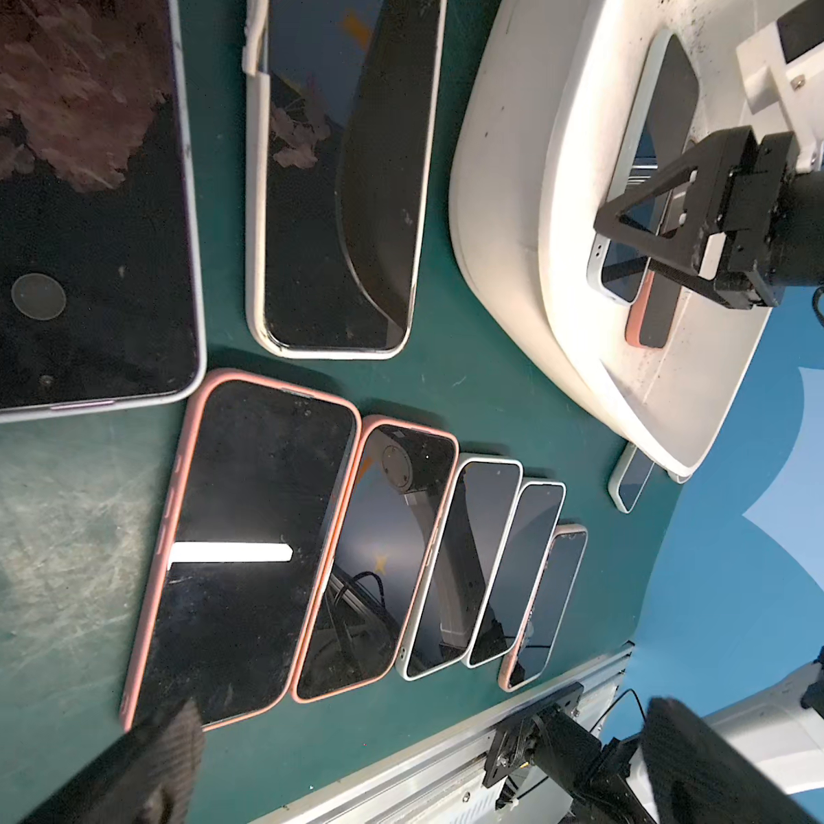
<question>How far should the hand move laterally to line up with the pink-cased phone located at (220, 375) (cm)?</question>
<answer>7.2 cm left</answer>
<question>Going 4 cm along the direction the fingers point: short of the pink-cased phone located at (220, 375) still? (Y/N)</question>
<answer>Y</answer>
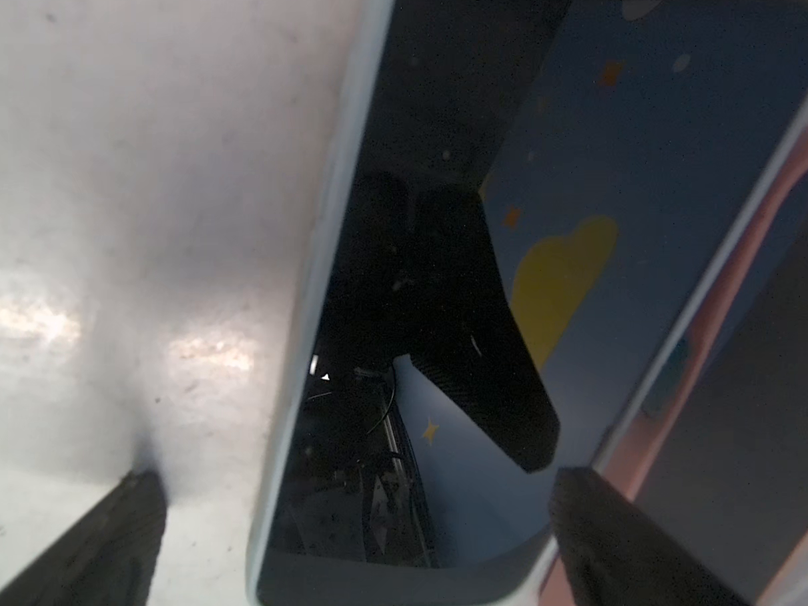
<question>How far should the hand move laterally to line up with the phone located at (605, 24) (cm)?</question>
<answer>4.0 cm right</answer>
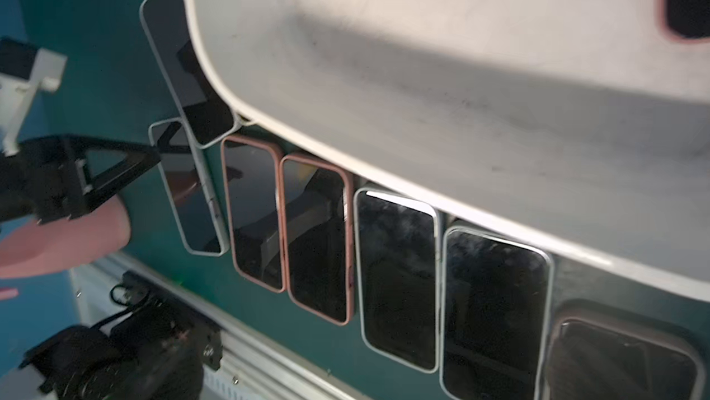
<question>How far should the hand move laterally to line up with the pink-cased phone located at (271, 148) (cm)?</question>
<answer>8.9 cm left</answer>
